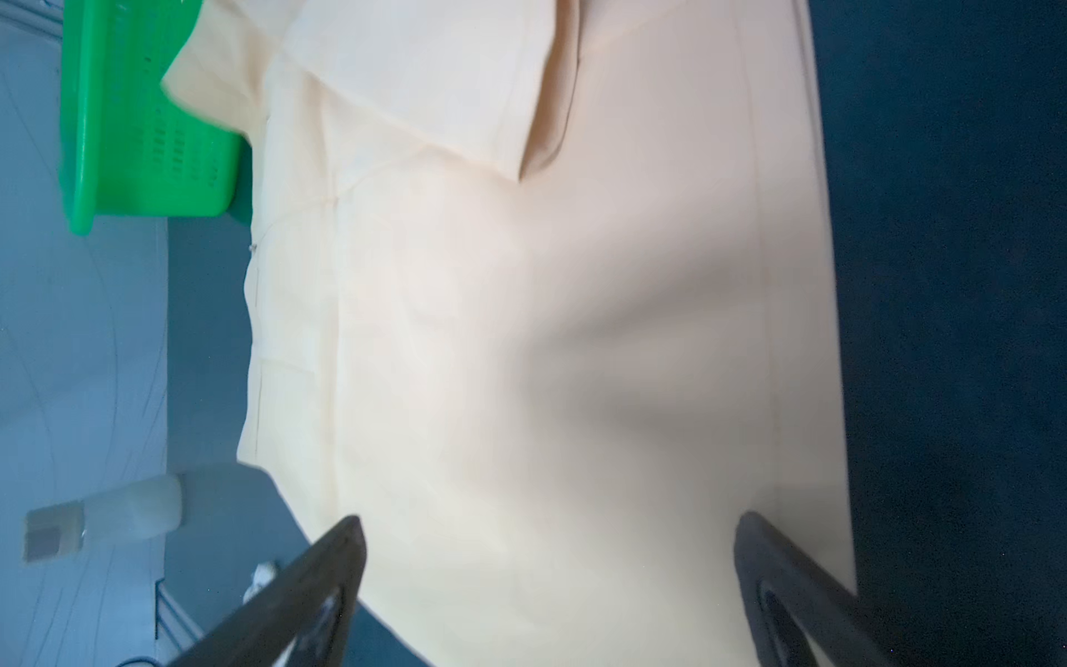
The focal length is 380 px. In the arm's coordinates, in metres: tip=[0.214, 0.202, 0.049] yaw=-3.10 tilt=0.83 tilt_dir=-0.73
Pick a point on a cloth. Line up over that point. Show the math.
Cloth: pixel (546, 376)
Going straight down, the gripper lands at: (613, 492)
Offset right in the image: about -0.025 m
Offset up in the image: about 0.035 m
Image right, in the arm's axes = (cos(yaw), sin(yaw)) = (cos(-3.10), sin(-3.10)) = (-0.999, -0.042)
Image up, in the arm's axes = (-sin(yaw), cos(yaw)) = (0.042, -0.999)
Move = offset right * image right + offset up * image up = -0.025 * (-0.999, -0.042) + 0.035 * (0.042, -0.999) = (0.026, -0.034) m
Goal = tip + move = (0.214, 0.202) + (0.026, -0.034) = (0.240, 0.168) m
Length of the move = sqrt(0.026^2 + (-0.034)^2) = 0.043 m
Lined up already (within 0.02 m)? 0.043 >= 0.02, so no
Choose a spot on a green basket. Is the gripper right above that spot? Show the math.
Green basket: pixel (146, 160)
Going straight down, the gripper lands at: (613, 492)
Offset right in the image: about -0.375 m
Offset up in the image: about 0.189 m
Image right, in the arm's axes = (cos(yaw), sin(yaw)) = (cos(-3.10), sin(-3.10)) = (-0.999, -0.042)
Image up, in the arm's axes = (-sin(yaw), cos(yaw)) = (0.042, -0.999)
Move = offset right * image right + offset up * image up = -0.375 * (-0.999, -0.042) + 0.189 * (0.042, -0.999) = (0.383, -0.173) m
Goal = tip + move = (0.214, 0.202) + (0.383, -0.173) = (0.597, 0.029) m
Length of the move = sqrt(0.383^2 + (-0.173)^2) = 0.420 m
Lined up (within 0.02 m)? 0.420 >= 0.02, so no
